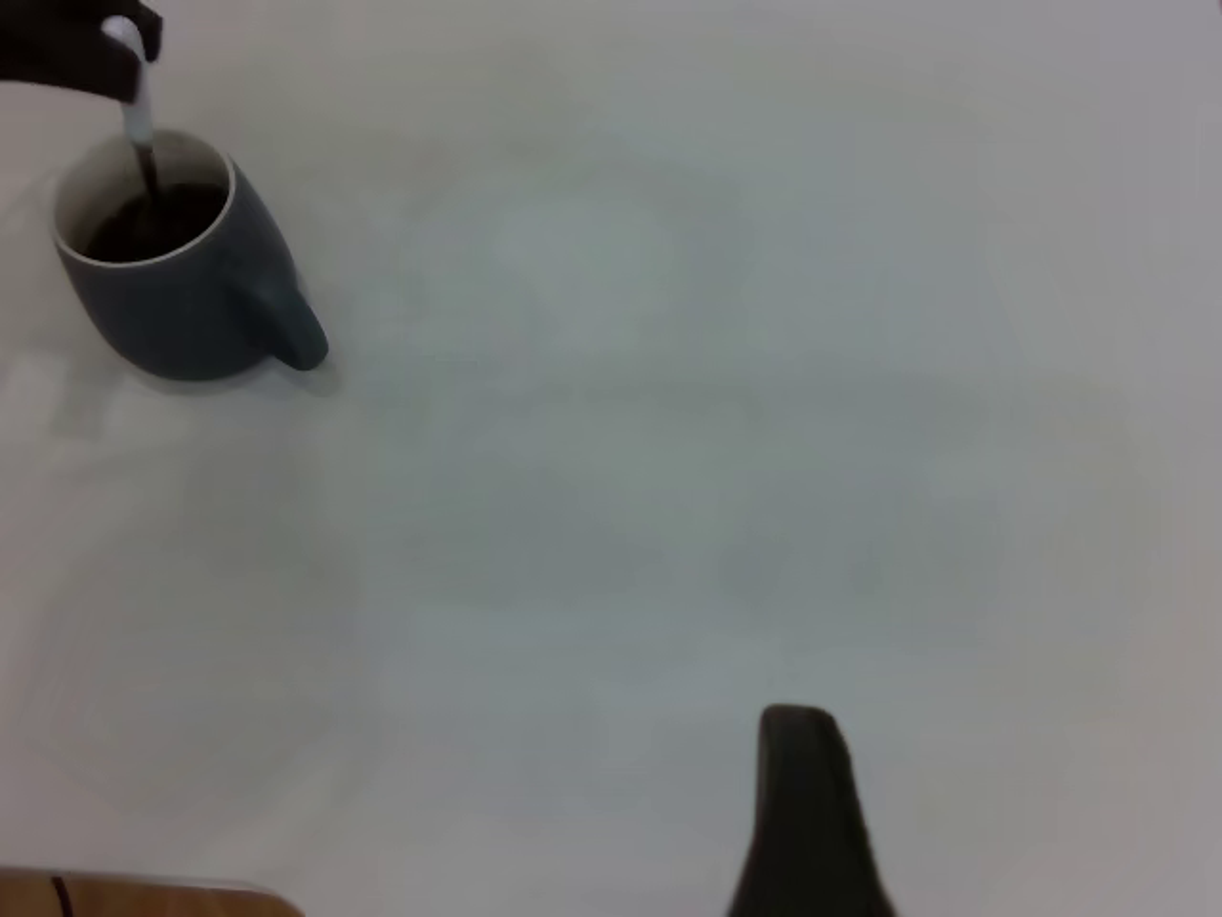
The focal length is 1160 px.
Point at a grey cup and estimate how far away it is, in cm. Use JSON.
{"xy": [170, 287], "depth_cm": 49.3}
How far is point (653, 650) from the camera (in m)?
0.487
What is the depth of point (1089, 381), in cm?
55.0
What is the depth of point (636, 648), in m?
0.488
